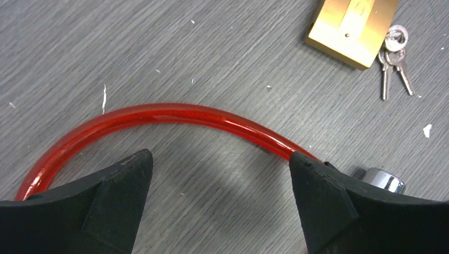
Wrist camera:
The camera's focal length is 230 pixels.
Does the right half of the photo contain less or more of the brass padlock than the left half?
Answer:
more
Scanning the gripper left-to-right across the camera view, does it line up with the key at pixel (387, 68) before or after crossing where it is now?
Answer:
after
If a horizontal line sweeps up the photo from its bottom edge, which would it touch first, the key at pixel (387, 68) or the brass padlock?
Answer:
the key
